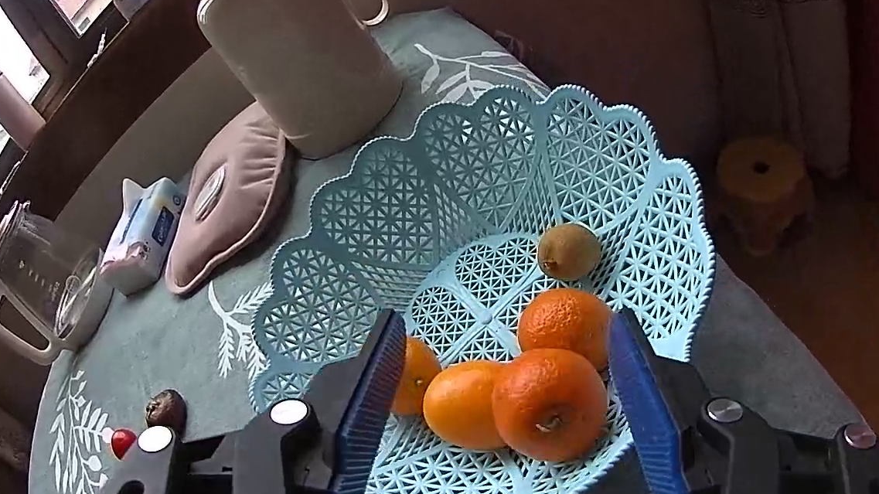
Edge to edge, how wide is the small brownish-green fruit @ <570, 250>, in centimetres? Roughly is fine.
3cm

If you measured from the camera, would the small yellow stool @ <763, 181> or the blue basket @ <432, 226> be closer?
[1] the blue basket [2] the small yellow stool
1

Based on this photo, what's the distance between the small brownish-green fruit @ <570, 250> and the small yellow stool @ <763, 181>?
[1] 152cm [2] 82cm
2

